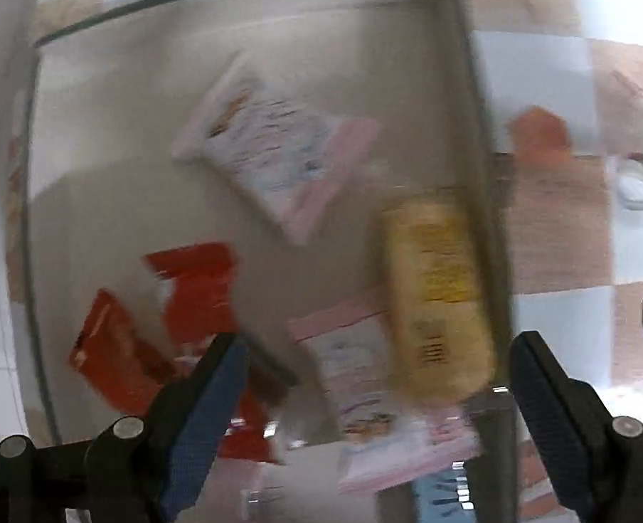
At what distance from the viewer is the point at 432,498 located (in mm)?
167

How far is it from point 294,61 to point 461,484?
204 millimetres

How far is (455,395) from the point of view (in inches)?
5.98

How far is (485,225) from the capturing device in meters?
0.161

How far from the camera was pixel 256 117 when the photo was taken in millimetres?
169

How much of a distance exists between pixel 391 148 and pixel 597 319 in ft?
0.420

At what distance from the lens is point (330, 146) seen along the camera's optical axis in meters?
0.168

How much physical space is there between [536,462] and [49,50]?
1.057ft

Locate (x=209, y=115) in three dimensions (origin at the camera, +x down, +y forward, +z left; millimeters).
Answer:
(-64, 185, 51)

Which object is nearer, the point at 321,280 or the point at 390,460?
the point at 390,460

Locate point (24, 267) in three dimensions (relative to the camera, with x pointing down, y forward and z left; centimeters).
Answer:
(0.6, 17.6, 14.3)

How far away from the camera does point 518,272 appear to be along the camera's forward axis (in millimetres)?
183

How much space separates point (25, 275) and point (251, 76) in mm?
144

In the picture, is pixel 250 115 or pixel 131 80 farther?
pixel 131 80

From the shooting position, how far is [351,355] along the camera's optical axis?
16.9 centimetres

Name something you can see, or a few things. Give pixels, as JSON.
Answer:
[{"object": "clear bin", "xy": [459, 38]}]

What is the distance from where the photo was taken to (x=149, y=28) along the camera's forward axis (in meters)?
0.182
